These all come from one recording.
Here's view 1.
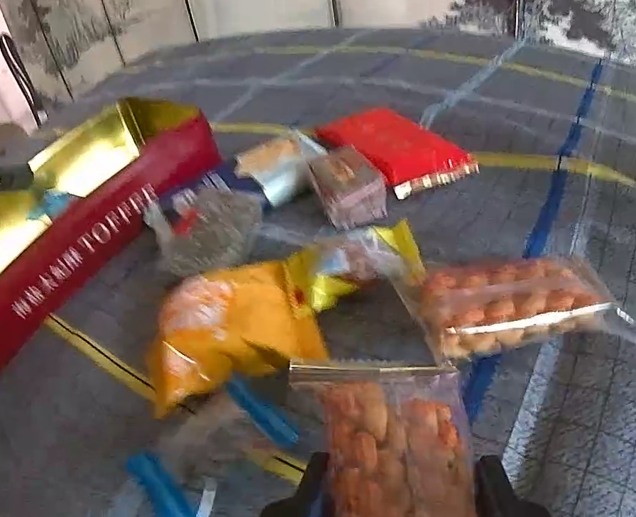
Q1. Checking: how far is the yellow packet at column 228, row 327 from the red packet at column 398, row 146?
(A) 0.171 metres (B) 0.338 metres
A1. A

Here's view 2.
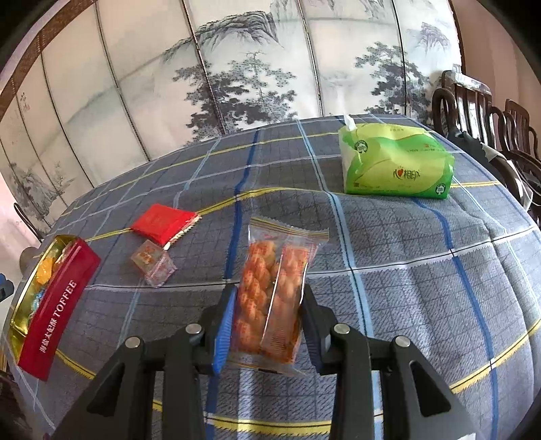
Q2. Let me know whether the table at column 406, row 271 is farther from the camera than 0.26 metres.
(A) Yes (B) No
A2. B

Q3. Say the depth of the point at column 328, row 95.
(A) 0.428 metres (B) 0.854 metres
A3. B

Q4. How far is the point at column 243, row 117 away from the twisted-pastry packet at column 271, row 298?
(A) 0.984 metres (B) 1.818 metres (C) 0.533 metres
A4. A

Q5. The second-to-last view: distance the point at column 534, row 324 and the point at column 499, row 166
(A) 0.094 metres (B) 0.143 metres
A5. B

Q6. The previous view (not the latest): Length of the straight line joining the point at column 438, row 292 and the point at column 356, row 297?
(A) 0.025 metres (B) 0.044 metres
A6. B

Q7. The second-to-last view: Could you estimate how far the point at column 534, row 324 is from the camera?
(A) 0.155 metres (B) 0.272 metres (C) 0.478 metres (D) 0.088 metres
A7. A

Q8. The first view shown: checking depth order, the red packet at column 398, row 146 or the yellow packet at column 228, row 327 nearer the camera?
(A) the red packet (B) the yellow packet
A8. B

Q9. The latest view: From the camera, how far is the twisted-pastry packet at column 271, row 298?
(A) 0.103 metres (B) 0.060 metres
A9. A

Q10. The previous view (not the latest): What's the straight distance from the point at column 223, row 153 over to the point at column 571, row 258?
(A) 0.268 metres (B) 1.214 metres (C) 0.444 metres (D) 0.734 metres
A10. A

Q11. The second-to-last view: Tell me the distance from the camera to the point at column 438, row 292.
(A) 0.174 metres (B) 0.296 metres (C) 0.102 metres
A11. A

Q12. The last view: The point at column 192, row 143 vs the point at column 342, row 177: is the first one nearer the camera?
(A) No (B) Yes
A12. A

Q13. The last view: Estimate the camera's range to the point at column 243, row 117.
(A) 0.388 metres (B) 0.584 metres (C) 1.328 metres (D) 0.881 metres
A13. D

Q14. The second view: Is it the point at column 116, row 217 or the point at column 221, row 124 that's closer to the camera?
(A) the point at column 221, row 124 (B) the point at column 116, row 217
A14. B

